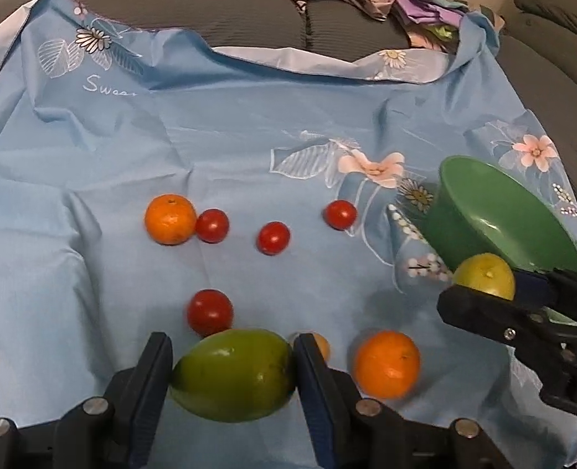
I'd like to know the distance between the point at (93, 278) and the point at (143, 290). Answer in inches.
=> 1.5 in
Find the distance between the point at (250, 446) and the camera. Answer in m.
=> 0.167 m
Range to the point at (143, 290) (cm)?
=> 22.4 cm
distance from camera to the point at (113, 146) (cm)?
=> 29.4 cm
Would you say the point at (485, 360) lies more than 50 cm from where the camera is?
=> no
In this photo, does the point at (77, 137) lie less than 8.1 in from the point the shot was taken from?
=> no
